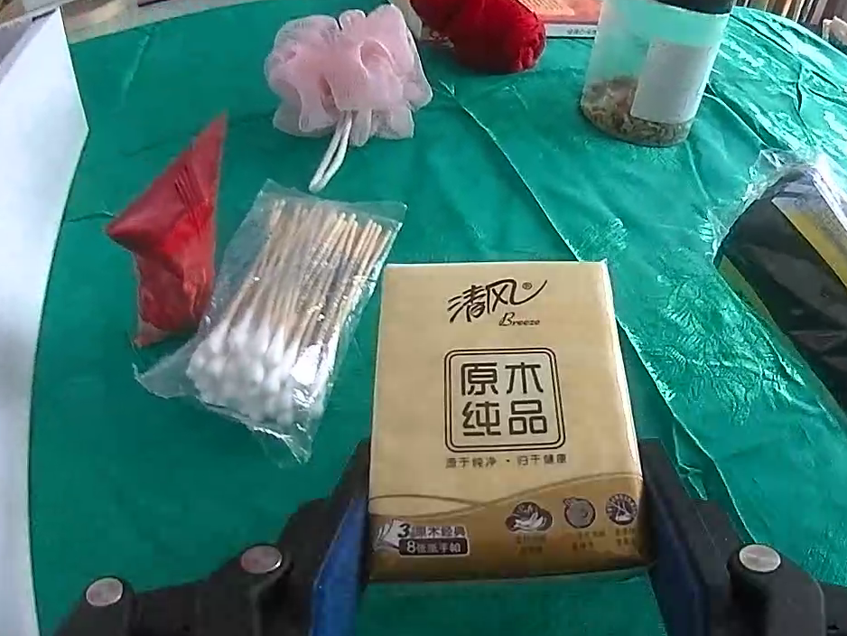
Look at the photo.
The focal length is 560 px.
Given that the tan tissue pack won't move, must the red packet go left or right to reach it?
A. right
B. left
A. right
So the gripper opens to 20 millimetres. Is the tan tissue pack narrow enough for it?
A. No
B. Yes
A. No
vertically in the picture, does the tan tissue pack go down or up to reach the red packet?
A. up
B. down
A. up
